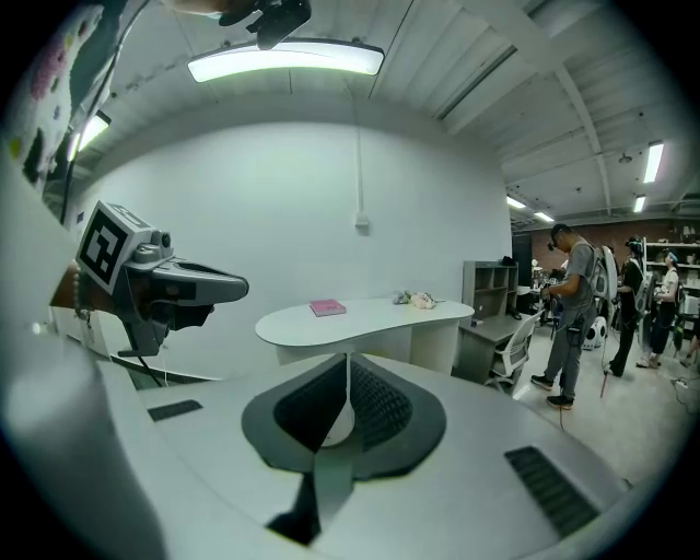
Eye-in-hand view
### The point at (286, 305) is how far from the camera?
Its depth is about 1044 mm.

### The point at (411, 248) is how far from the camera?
Its depth is about 1249 mm.

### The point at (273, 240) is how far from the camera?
Its depth is about 1006 mm.

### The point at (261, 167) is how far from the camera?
Its depth is about 950 mm.

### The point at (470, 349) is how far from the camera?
Its depth is about 1285 mm.

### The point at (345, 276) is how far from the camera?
Its depth is about 1127 mm.

